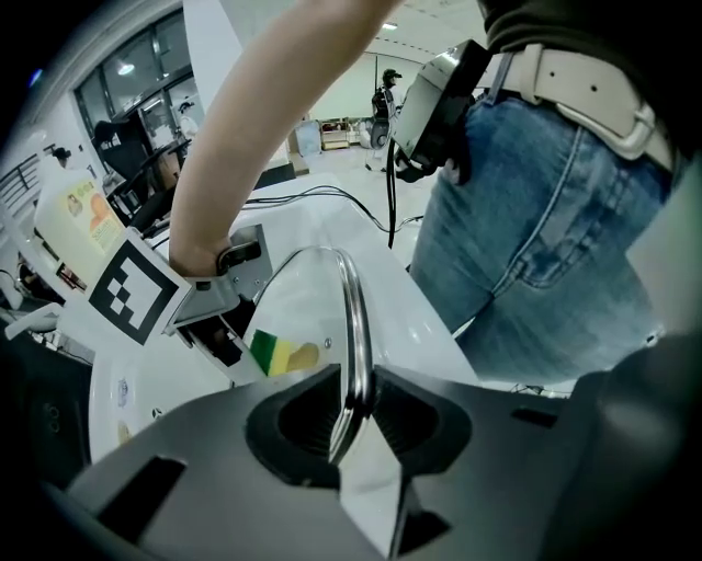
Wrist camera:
Relative to the camera, pixel (261,274) sits at a depth of 16 centimetres.
The depth at the sponge near (276,356) is 17 centimetres.
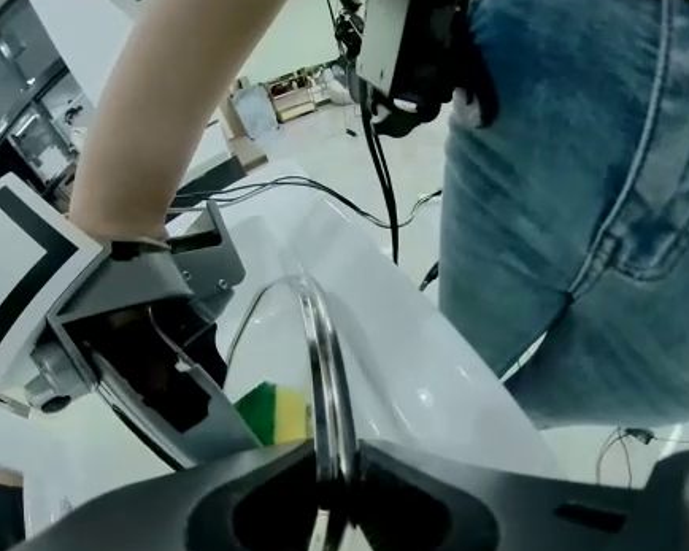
Relative to the camera, the sponge near (272,408) sits at a depth of 12 centimetres.
The depth at pixel (343,277) is 18 centimetres.
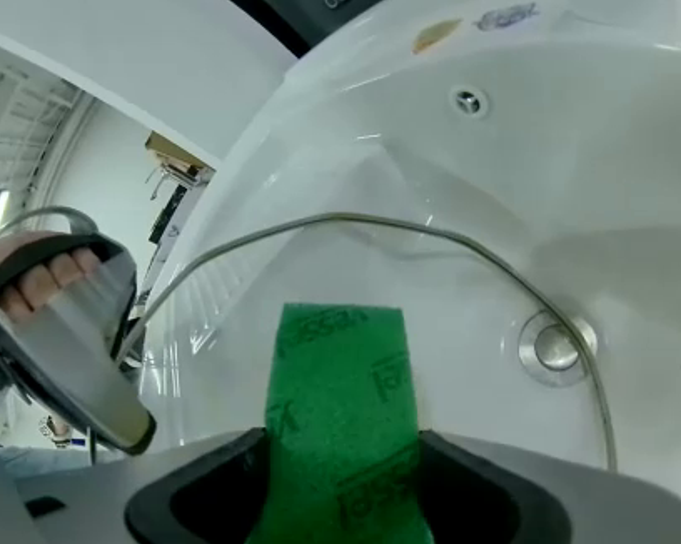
Relative to the camera, the drain near (556,344) sits at a depth of 15 centimetres.
The depth at pixel (396,97) is 18 centimetres.
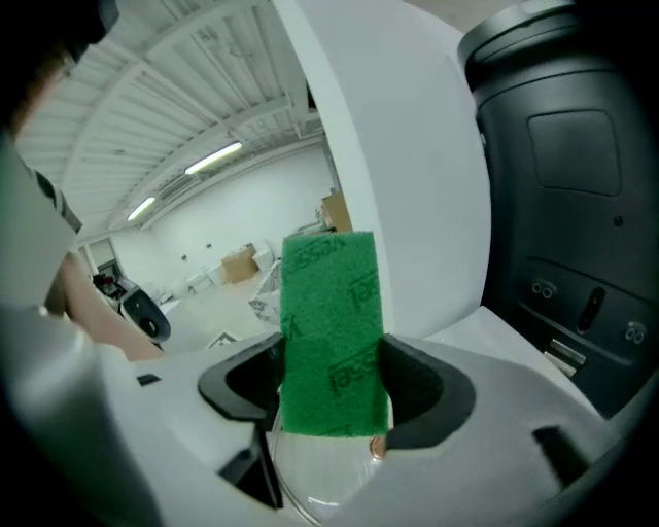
Relative to the camera, pixel (285,296) sits at a depth of 10 centimetres.
The depth at pixel (262,189) is 326 centimetres.
